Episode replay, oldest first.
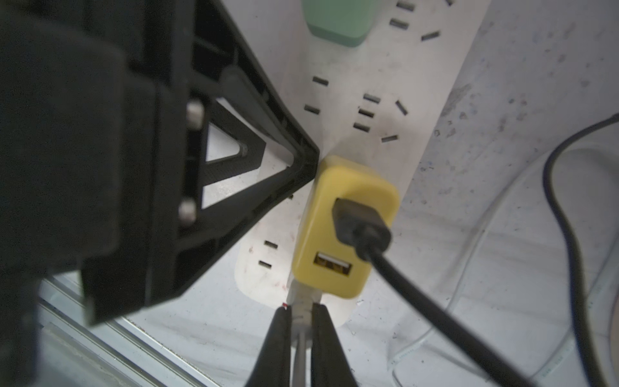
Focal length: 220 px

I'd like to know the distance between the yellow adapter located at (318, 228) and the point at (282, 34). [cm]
10.6 cm.
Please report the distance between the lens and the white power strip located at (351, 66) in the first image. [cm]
11.6 cm.
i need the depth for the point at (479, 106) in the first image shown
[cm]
12.1 cm.
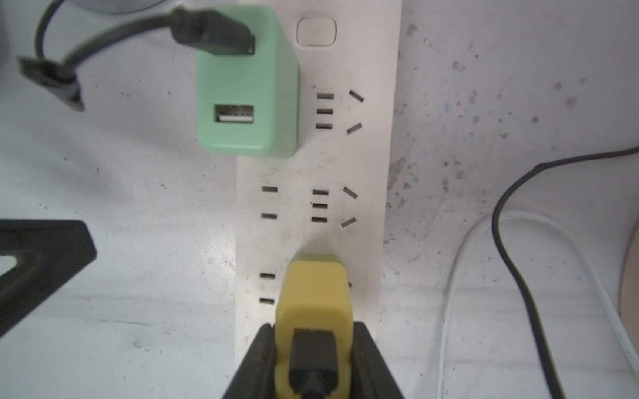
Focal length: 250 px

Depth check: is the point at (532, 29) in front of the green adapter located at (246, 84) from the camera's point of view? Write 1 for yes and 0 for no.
0
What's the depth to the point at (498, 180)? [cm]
14.2 cm.
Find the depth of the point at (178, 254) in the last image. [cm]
16.4 cm.
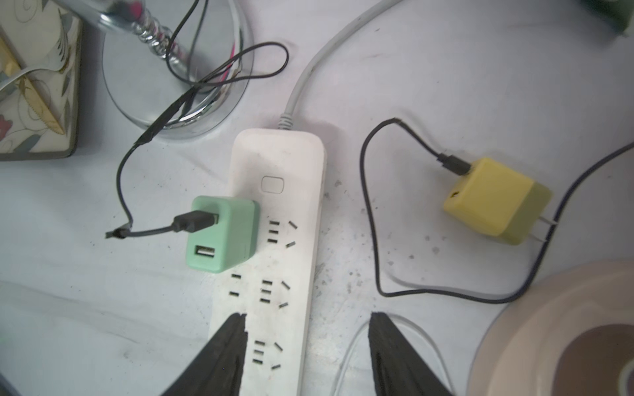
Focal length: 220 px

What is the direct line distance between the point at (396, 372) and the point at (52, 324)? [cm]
34.7 cm.
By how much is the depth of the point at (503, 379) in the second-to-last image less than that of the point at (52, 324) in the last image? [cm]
7.7 cm.
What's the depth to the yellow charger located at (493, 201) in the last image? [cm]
14.5 cm.
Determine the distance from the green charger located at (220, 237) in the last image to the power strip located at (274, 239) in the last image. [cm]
4.7 cm.
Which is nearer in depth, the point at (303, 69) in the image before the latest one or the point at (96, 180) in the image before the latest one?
The point at (303, 69) in the image before the latest one.
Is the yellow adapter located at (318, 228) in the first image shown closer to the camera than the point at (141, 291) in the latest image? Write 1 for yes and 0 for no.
1
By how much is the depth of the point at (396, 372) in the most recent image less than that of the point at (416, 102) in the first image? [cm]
4.8 cm.
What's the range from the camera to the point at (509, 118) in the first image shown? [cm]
12.1 cm.
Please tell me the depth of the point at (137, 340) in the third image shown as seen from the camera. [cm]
21.4 cm.
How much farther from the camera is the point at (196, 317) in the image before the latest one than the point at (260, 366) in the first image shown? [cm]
10.5 cm.
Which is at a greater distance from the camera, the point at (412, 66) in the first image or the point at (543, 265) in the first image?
The point at (543, 265) in the first image.
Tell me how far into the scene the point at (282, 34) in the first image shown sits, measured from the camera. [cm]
12.5 cm.
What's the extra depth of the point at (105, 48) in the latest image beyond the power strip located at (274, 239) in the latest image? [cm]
5.3 cm.
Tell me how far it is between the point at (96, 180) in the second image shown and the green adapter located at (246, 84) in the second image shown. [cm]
15.3 cm.
